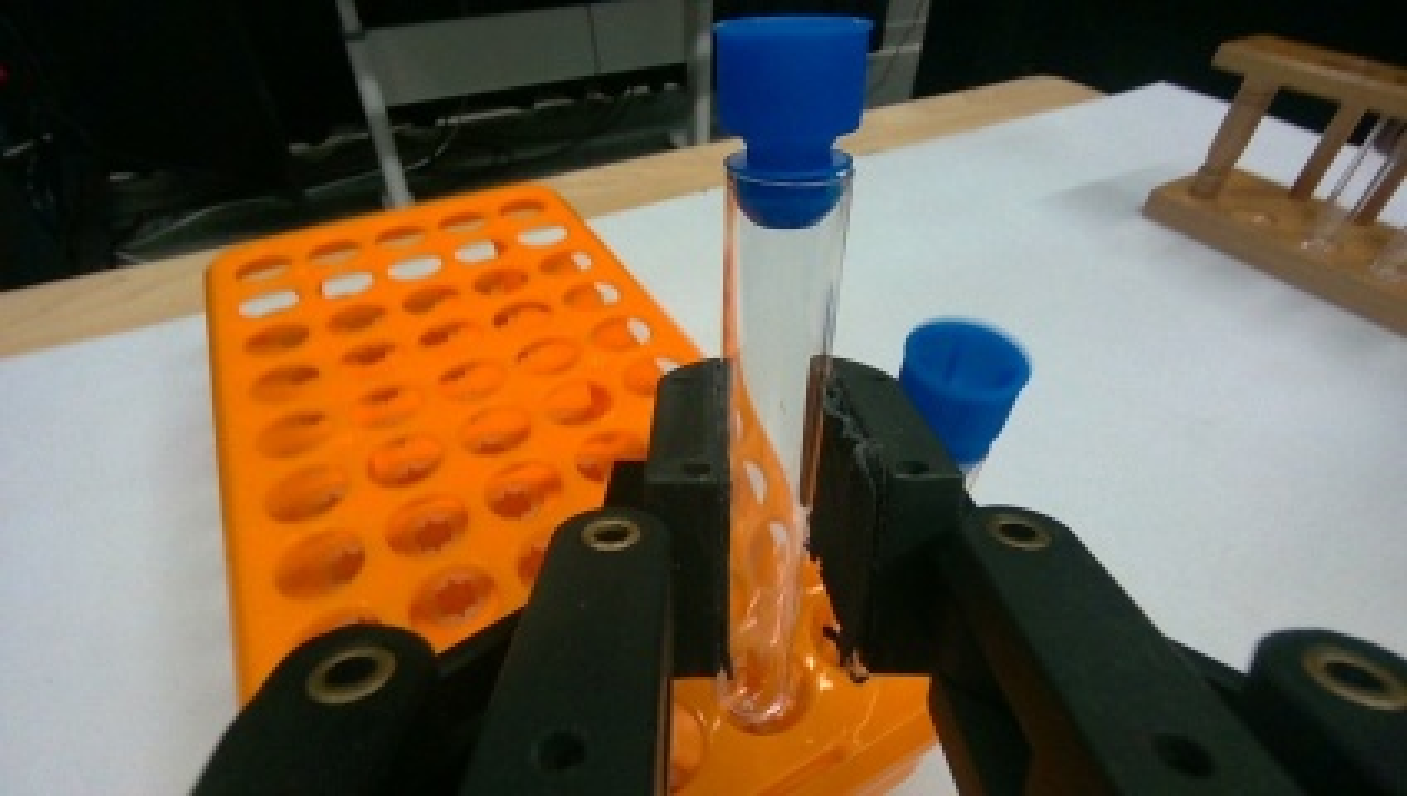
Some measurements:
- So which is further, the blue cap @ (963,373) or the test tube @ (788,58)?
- the blue cap
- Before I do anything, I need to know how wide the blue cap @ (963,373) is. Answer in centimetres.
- 1.5 centimetres
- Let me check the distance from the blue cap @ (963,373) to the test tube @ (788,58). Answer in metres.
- 0.051 metres
